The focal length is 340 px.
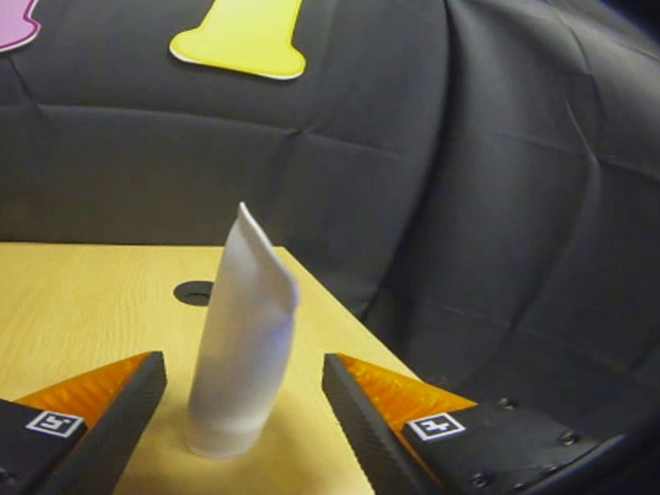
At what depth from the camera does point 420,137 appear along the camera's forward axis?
1.785 feet

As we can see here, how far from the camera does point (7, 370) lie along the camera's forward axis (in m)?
0.13

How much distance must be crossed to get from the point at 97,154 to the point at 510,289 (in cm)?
68.5

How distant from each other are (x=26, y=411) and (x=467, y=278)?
634mm

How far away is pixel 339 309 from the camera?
14.05 inches

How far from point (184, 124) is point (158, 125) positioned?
0.101 feet

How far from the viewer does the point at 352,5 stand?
364 mm

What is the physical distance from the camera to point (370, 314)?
70.6 centimetres

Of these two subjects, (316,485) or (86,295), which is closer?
(316,485)

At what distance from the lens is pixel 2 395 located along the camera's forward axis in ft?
0.36

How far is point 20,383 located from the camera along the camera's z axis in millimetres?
131

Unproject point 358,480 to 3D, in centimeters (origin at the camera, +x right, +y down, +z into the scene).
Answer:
(3.1, 16.3, 15.6)

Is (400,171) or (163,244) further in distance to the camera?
(400,171)

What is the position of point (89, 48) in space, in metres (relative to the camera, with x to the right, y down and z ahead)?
(-0.239, -0.249, 0.215)

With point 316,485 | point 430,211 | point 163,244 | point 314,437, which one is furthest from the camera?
point 430,211

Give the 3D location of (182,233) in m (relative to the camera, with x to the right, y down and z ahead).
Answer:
(-0.198, -0.021, 0.407)

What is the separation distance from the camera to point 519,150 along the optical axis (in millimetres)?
499

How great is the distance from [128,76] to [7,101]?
150 mm

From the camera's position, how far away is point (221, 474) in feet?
0.45

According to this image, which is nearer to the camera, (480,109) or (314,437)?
(314,437)

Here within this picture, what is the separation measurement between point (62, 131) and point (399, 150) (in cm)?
50.0

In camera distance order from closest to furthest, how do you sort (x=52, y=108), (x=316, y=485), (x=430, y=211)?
(x=316, y=485) → (x=52, y=108) → (x=430, y=211)

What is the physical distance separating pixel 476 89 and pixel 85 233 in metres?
0.71
